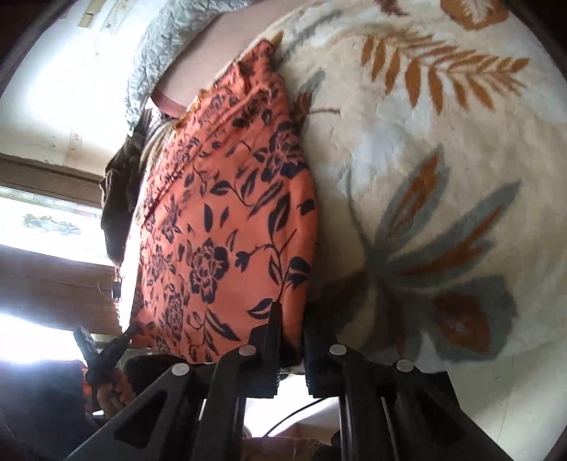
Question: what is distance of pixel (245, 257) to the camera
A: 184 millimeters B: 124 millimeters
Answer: A

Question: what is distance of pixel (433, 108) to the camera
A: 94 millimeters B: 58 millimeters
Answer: A

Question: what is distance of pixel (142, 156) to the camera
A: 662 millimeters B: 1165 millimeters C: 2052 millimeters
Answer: A

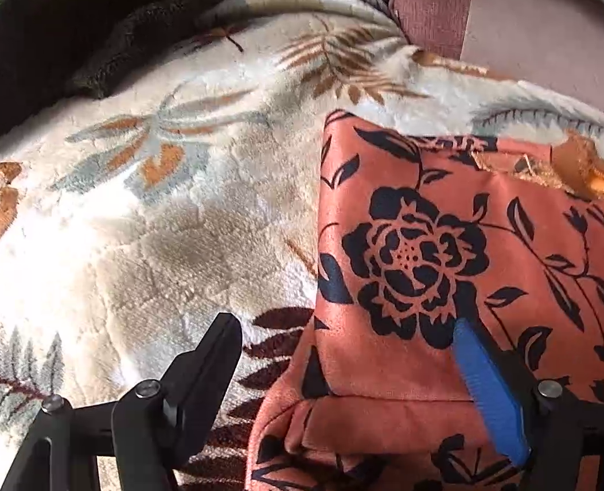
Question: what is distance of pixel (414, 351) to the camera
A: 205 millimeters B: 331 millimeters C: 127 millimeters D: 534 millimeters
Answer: C

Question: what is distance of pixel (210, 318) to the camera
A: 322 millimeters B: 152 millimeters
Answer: B

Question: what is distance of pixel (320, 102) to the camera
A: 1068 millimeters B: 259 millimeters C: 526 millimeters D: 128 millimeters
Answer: B

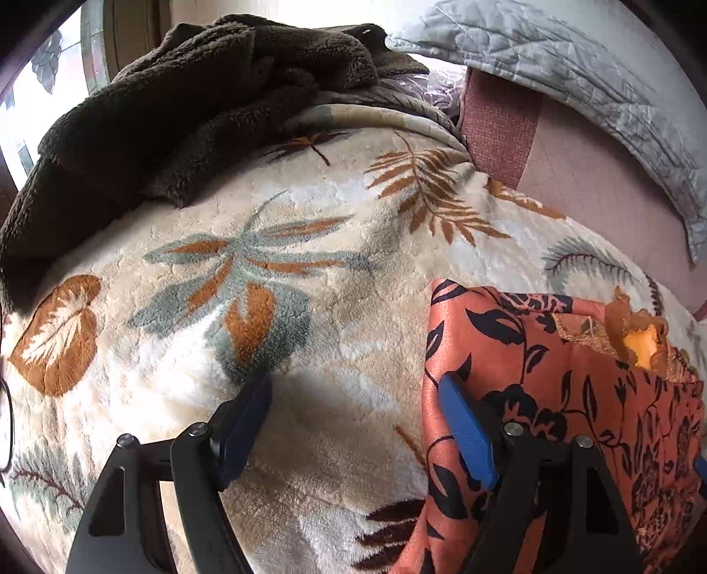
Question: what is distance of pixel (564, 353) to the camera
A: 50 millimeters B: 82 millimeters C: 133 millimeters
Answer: C

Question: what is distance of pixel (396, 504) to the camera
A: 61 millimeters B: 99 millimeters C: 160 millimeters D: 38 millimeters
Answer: B

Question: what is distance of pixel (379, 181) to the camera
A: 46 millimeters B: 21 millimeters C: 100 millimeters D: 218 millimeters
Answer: D

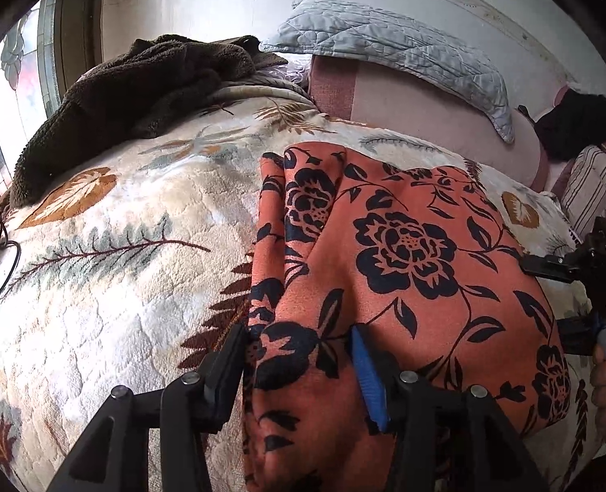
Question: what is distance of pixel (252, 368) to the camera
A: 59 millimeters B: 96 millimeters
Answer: B

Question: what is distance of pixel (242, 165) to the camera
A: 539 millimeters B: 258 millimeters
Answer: B

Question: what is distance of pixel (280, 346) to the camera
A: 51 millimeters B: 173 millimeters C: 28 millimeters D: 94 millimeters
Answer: D

